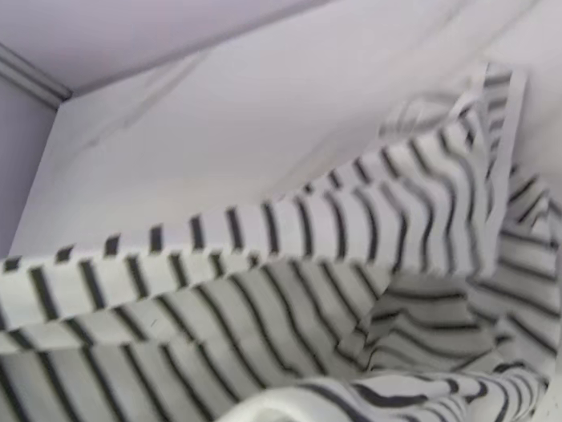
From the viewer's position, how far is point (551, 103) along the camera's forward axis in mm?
376

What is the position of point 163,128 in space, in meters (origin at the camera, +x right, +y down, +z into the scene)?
(-0.137, -0.095, 0.655)

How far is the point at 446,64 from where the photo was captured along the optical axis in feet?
1.453

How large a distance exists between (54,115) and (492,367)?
2.446ft

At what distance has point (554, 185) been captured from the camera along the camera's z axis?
35.5cm

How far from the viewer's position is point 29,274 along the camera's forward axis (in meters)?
0.201

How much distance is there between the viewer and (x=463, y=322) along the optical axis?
34.4 cm

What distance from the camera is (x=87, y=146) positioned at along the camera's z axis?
2.444 ft

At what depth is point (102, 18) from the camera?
69.9 cm

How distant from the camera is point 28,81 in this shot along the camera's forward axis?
818mm

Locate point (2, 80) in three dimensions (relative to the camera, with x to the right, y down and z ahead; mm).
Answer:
(-394, -179, 802)

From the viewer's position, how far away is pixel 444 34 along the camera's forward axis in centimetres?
45.4

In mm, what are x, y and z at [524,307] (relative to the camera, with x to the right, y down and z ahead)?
(154, 56, 332)
